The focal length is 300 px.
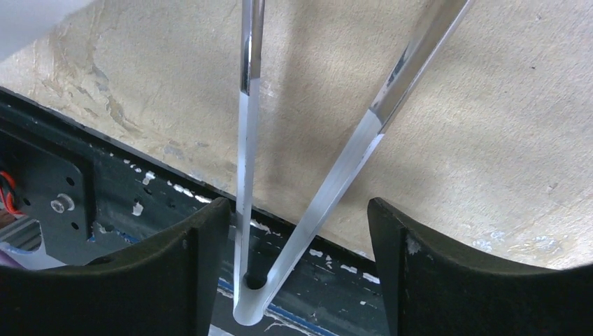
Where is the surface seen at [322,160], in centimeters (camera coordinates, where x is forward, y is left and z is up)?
(14.8, -1.0, 0.6)

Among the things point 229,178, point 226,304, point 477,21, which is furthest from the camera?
point 226,304

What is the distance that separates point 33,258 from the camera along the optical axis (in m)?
0.260

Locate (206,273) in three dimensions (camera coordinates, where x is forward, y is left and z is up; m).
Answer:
(0.114, 0.036, -0.038)

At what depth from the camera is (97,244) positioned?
0.221m

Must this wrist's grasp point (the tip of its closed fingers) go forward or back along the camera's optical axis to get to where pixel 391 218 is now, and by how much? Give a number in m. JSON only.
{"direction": "back", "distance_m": 0.034}

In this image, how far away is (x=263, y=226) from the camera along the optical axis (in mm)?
175

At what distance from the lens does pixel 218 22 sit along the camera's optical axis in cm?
13.1

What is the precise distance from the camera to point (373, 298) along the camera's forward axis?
176 mm

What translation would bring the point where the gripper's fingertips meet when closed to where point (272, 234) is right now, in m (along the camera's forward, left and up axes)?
(0.026, 0.016, -0.020)

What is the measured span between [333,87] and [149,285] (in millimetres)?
100

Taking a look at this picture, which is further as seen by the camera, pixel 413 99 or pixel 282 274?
pixel 282 274

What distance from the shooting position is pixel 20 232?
251mm

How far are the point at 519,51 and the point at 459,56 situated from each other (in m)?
0.019

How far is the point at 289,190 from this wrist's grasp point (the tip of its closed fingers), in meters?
0.014

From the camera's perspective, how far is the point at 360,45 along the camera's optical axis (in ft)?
0.393

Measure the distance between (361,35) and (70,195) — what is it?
0.206 meters

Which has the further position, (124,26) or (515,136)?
(124,26)

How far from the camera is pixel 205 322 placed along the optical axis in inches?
4.49

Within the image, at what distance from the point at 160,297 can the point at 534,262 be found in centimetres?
16.1

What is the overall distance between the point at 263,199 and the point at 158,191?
0.068m

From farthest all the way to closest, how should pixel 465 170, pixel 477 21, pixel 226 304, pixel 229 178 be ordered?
1. pixel 226 304
2. pixel 229 178
3. pixel 465 170
4. pixel 477 21

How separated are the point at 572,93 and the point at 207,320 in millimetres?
159

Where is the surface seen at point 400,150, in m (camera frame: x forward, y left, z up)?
(0.135, -0.044, 0.009)

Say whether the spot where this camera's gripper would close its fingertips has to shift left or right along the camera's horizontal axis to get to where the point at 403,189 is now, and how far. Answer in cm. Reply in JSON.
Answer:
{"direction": "right", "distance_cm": 5.0}

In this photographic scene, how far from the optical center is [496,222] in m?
0.138

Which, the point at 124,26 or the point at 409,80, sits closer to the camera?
the point at 409,80
